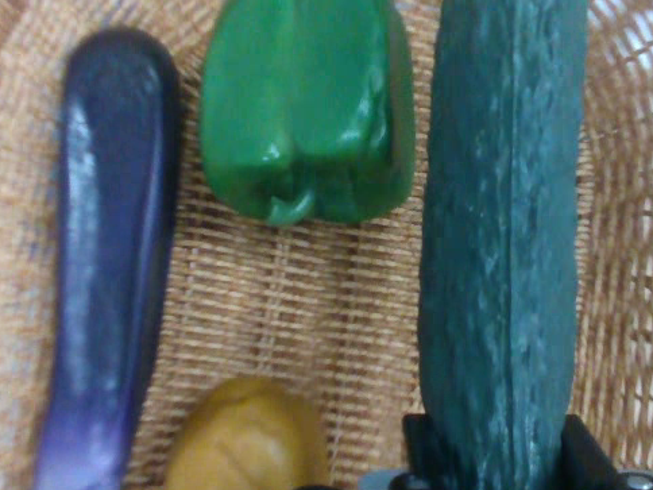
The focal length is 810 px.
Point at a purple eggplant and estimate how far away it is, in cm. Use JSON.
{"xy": [119, 110], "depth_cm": 27.5}
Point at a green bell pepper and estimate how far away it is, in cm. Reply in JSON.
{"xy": [308, 116], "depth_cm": 24.6}
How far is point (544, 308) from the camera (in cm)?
15.4
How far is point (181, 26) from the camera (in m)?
0.309
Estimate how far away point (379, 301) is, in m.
0.305
